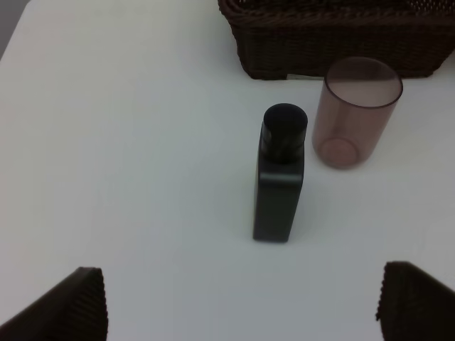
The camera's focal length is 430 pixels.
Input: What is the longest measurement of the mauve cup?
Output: 10.6cm
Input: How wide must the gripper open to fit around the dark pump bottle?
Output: 3.4cm
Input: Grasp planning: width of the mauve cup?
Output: 6.3cm
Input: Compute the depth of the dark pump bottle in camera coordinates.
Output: 30.3cm
